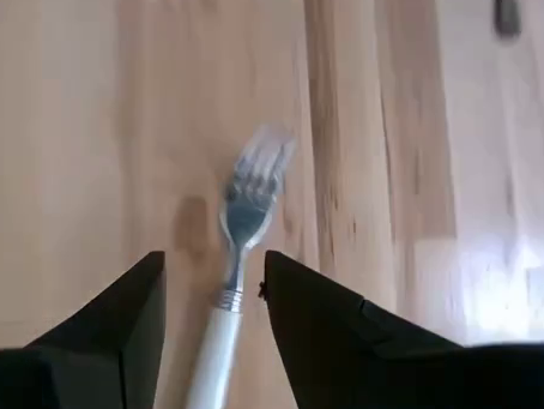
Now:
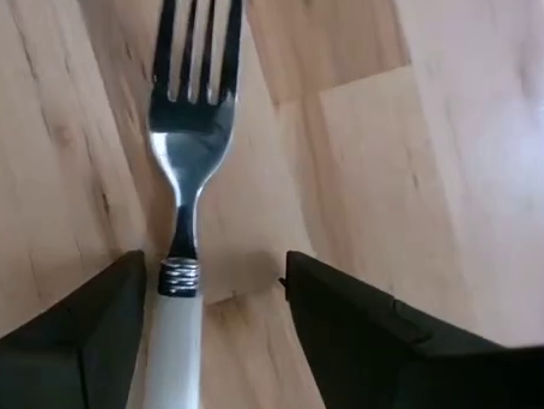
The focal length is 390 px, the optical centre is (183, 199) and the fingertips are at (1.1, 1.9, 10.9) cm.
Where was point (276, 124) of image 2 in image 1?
[392, 255]
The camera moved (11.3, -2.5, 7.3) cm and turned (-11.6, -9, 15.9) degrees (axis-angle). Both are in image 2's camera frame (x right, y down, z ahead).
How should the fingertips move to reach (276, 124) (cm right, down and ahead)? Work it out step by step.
Same point in image 1: (392, 255)
Lens distortion: small
Without the rotation = (392, 255) rotated by (11.6, 9, -15.9) degrees = (477, 103)
Disparity in x = 477 - 276 = 201 px
Pixels from centre = 477 - 183 = 294 px
Depth = (focal length × move right - pixels from centre × move ahead) / disparity = (390 × 11.3 - 294 × 7.3) / 201 = (4407 - 2146.2) / 201 = 2260.8 / 201 = 11.2 cm
Right of the camera = (x - centre x) × depth / focal length = (276 - 183) × 11.2 / 390 = 2.7 cm
Down from the camera = (y - centre y) × depth / focal length = (124 - 199) × 11.2 / 390 = -2.2 cm
From the fingertips = (right, down, depth) - fingertips = (2.7, -2.2, 11.2) - (1.1, 1.9, 10.9) = (1.6, -4.1, 0.3) cm
Is that point where the fingertips would close? no
